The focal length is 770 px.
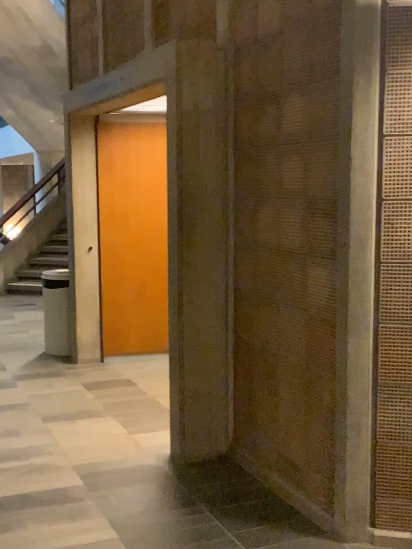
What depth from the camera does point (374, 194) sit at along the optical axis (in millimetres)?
3111

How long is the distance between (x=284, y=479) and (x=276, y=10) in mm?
2224

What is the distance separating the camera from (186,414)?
4.20m

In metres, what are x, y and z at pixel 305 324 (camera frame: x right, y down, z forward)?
(0.45, 0.23, 3.51)

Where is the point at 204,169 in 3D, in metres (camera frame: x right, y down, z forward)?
(-0.01, -0.55, 4.04)

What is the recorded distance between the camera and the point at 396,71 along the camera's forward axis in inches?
120

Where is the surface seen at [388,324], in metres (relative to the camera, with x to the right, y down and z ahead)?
(0.75, 0.20, 3.19)

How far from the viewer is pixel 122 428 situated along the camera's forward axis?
4794 millimetres

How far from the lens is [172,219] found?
4.14m

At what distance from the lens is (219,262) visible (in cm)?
414

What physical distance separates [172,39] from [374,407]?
2.56m

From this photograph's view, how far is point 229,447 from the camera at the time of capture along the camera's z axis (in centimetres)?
426

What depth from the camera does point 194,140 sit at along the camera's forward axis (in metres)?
4.03

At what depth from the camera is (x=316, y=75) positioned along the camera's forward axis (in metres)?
3.31
